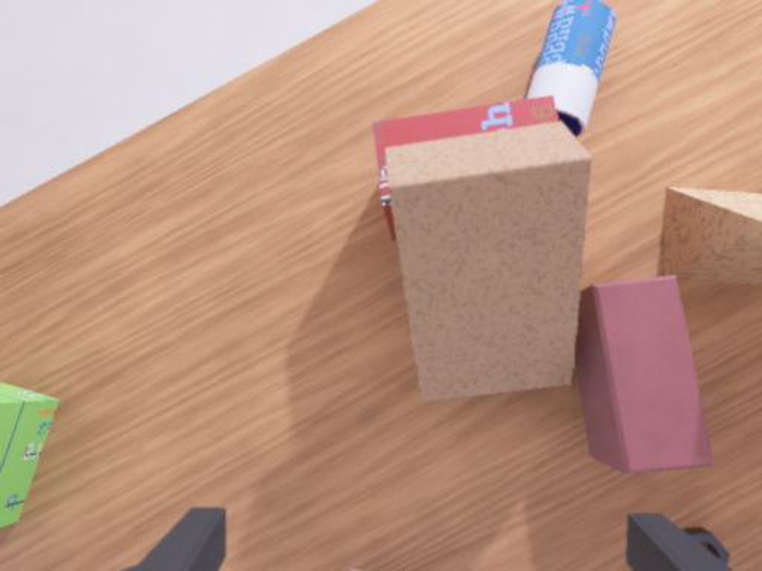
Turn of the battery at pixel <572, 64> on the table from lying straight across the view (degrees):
72
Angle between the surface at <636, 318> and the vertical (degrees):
90
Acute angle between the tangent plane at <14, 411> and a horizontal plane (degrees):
90
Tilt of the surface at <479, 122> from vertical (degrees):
90
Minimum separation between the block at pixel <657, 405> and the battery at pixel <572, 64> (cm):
6.6
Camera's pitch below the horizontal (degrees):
79
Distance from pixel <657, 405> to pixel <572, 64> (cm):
13.2
